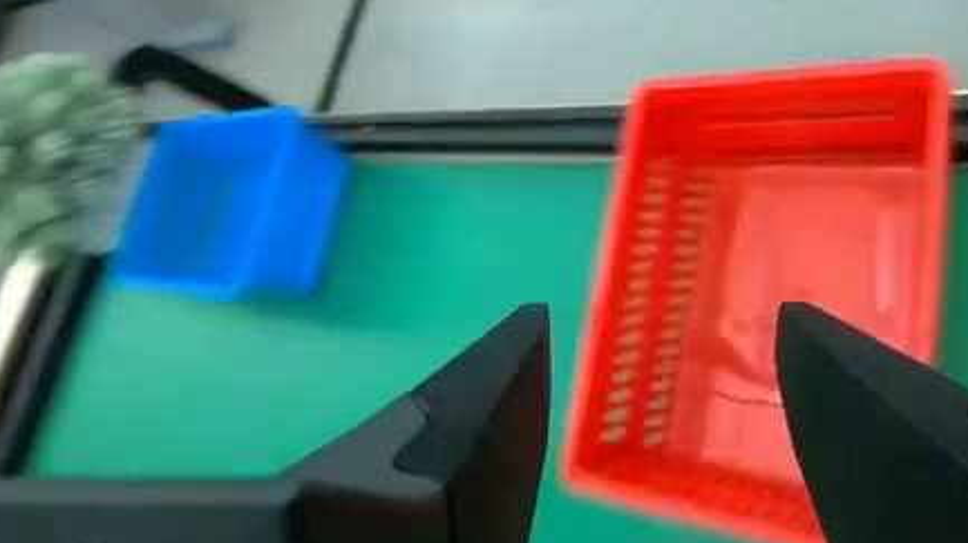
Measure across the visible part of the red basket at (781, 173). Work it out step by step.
Actual size ≈ 15.1 cm
Opposite edges: (722, 531), (812, 68)
Size in the image = √((812 − 722)² + (531 − 68)²) = 472 px
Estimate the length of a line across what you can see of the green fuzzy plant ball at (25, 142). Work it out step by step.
Actual size ≈ 13.5 cm
Opposite edges: (25, 59), (25, 251)
Size in the image = 251 − 59 = 192 px
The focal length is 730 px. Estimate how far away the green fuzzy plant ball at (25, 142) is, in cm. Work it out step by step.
Distance from the camera = focal length × actual size / size in the image = 730 × 13.5 / 192 = 51.3 cm
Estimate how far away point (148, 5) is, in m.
2.903
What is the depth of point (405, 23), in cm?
192.6
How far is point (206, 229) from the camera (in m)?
0.510
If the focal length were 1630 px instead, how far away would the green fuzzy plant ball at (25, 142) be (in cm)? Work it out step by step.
Distance from the camera = focal length × actual size / size in the image = 1630 × 13.5 / 192 = 114.6 cm
